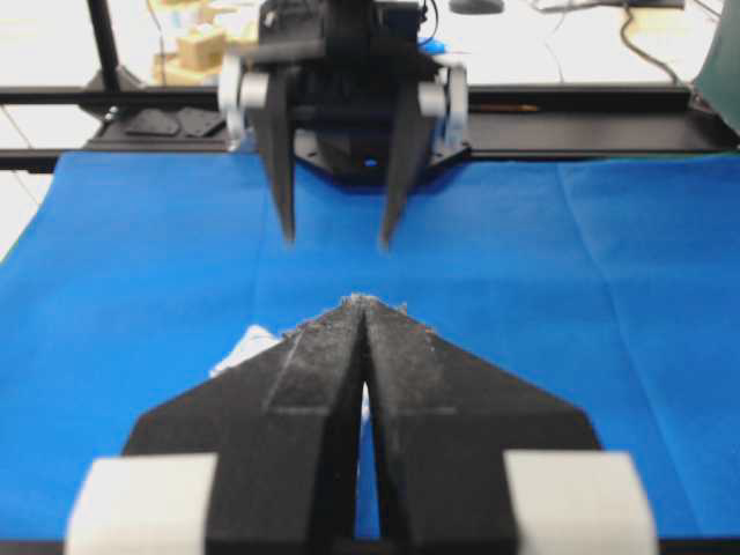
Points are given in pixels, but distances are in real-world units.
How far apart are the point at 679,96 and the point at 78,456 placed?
0.77m

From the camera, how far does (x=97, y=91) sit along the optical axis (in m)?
0.90

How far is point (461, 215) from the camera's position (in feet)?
2.27

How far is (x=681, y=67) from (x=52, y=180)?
2.838ft

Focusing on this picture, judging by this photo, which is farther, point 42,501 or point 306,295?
point 306,295

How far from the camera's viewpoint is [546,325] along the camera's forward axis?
57.3 cm

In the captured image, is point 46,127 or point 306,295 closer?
point 306,295

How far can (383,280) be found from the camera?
0.62 meters

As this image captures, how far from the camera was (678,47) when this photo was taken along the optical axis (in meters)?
1.15

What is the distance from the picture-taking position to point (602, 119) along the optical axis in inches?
34.42

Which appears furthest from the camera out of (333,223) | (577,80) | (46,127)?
(577,80)

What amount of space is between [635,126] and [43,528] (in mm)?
733

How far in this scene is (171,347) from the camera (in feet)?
1.81

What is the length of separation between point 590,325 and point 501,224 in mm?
146

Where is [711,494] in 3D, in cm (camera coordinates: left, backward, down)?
(-20.9, -45.3, 12.4)

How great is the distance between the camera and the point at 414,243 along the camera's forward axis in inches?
25.88

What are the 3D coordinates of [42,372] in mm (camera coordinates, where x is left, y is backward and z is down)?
(227, -527, 59)

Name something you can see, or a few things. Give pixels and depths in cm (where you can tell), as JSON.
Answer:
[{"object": "black frame rail", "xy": [578, 121], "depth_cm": 87.0}, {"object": "towel", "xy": [249, 345]}]
